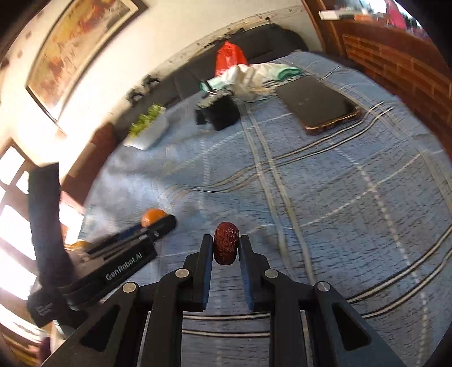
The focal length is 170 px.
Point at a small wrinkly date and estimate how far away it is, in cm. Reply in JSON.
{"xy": [226, 247], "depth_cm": 11.1}
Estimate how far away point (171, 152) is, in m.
0.310
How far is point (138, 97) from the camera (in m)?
1.309
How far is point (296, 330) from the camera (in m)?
0.043
